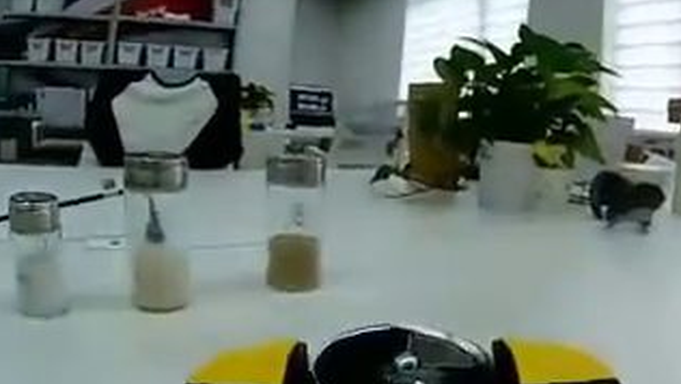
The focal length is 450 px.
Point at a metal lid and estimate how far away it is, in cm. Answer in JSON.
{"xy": [162, 173], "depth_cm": 30.4}
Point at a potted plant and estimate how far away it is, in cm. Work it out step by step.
Location: (522, 98)
Edges: (457, 147), (599, 61)
Size in pixels = √((599 - 457)² + (147 - 61)²) = 166 px
Actual size ≈ 33.0 cm
Depth = focal length × actual size / size in pixels = 450 × 33.0 / 166 = 89.5 cm
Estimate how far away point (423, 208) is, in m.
0.83
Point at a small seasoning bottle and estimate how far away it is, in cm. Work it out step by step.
Location: (296, 177)
Edges: (268, 221), (322, 221)
Size in pixels = 322 - 268 = 54 px
Actual size ≈ 4.9 cm
Depth = focal length × actual size / size in pixels = 450 × 4.9 / 54 = 40.8 cm
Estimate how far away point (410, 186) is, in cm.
106.3
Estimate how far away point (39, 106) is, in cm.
356.6
